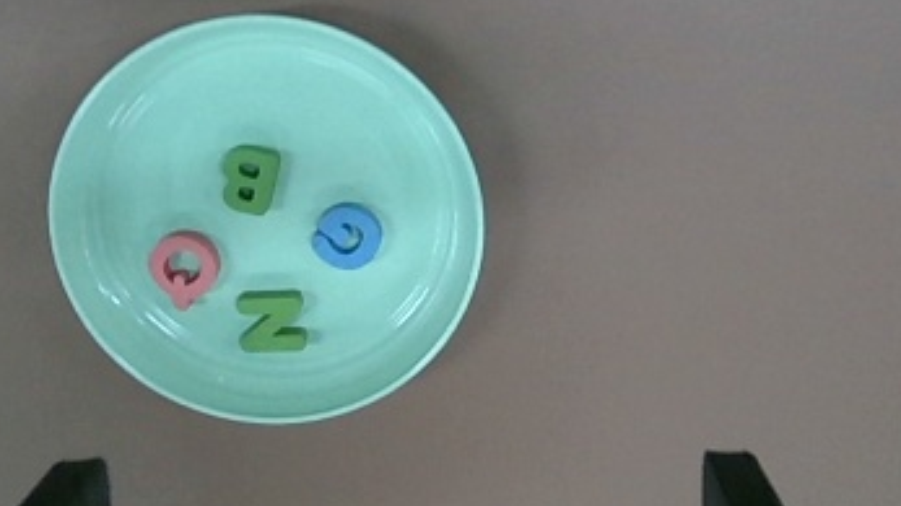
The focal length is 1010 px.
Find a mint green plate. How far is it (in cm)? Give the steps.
Position in the image: (297, 89)
Edge pixels: (50, 219), (481, 219)
Apparent span = 481 - 50 = 431 px
Actual span ~ 19.6 cm
Depth = focal length * actual span / apparent span = 1010 * 19.6 / 431 = 45.9 cm
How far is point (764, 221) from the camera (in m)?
0.488
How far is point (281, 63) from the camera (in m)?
0.462
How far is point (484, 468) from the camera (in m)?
0.518
